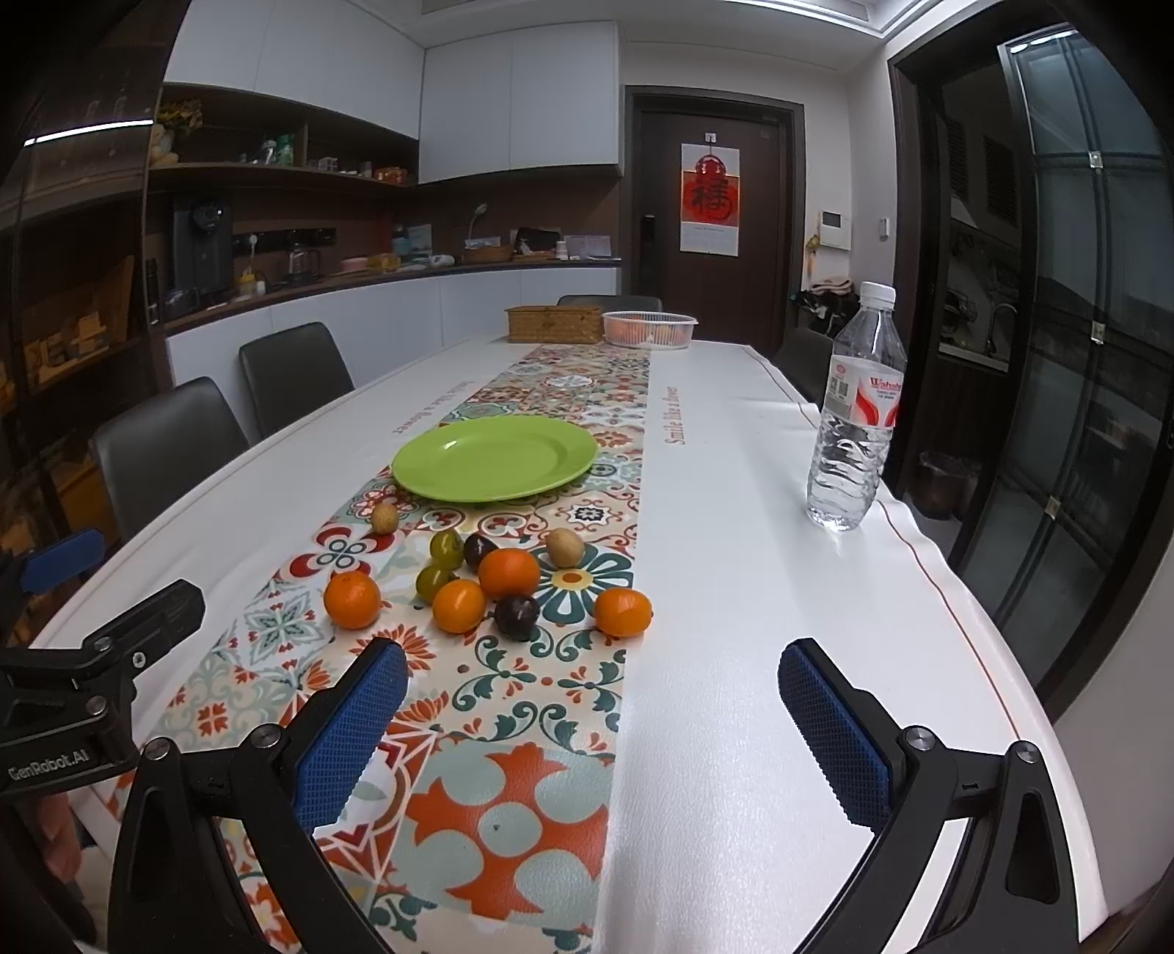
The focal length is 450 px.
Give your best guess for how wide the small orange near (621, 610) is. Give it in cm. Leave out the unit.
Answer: 3.5
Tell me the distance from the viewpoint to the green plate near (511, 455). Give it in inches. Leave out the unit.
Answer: 19.4
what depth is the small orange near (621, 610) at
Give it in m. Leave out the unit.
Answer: 0.258
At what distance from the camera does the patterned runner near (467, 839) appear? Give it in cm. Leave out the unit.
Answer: 15.3
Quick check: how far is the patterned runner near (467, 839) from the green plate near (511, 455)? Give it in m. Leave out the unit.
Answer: 0.398
